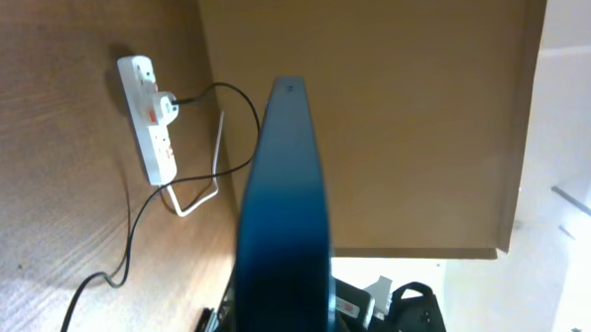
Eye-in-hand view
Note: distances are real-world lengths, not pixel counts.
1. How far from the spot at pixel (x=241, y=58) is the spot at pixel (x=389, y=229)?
63.3 centimeters or so.
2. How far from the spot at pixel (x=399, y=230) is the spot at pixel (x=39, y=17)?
90.5 centimeters or so.
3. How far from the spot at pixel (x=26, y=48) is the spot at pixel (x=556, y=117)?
309.9 centimeters or so.
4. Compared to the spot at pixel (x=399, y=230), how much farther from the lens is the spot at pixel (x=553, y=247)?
By about 185.1 centimeters.
